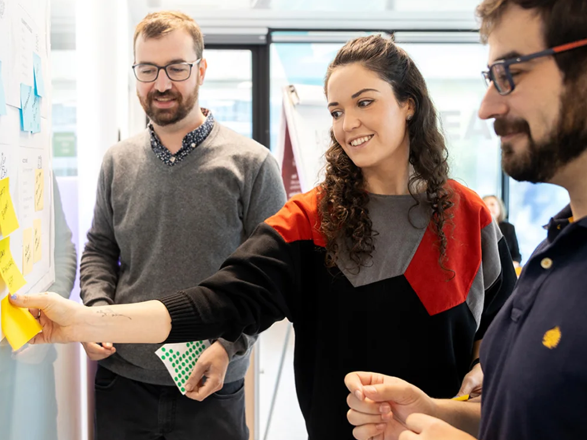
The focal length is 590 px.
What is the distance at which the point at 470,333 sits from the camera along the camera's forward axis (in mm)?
1299

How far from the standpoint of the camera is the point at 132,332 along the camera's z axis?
3.58 feet

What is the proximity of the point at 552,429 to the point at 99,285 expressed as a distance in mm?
1130

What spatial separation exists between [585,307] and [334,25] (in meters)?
5.60

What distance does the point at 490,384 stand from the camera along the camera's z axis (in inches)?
32.8

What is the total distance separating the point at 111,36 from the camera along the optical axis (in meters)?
2.84

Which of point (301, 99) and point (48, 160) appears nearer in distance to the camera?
point (48, 160)

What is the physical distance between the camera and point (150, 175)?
1.56 metres

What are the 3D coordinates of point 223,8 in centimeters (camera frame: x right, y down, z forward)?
(-62, -185, 509)

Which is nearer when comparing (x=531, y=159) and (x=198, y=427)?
(x=531, y=159)

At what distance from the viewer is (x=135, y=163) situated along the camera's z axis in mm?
1595

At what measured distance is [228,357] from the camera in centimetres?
145

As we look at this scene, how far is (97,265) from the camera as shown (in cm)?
155

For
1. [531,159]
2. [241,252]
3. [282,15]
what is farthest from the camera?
[282,15]

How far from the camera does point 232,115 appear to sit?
6298 millimetres

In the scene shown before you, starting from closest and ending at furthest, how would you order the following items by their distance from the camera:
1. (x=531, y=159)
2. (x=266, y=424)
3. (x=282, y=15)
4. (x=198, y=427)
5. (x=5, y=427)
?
(x=531, y=159), (x=5, y=427), (x=198, y=427), (x=266, y=424), (x=282, y=15)

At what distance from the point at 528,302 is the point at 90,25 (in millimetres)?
1733

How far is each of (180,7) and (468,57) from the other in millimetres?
3377

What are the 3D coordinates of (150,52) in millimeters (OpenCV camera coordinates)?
(-379, -443, 1521)

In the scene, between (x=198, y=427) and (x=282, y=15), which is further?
(x=282, y=15)

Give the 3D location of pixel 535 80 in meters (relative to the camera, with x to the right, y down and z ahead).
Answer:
(0.29, -0.17, 0.75)

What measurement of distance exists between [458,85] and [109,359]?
19.6ft

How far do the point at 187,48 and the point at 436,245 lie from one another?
816 millimetres
